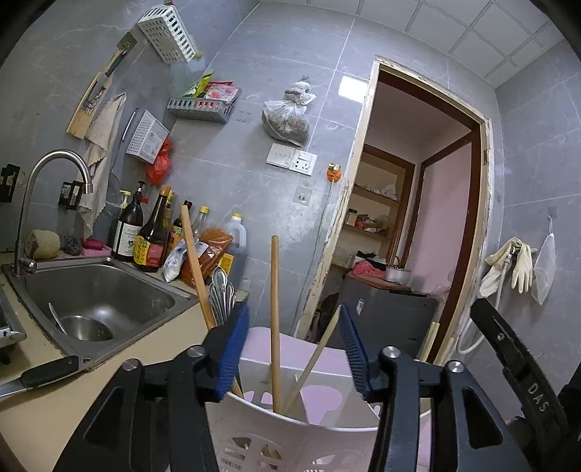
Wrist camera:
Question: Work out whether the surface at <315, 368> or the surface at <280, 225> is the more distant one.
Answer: surface at <280, 225>

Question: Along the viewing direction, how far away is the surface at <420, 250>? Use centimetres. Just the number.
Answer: 166.0

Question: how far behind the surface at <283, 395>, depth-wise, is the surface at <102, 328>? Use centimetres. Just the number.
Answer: 22.0

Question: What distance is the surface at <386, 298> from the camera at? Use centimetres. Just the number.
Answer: 116.0

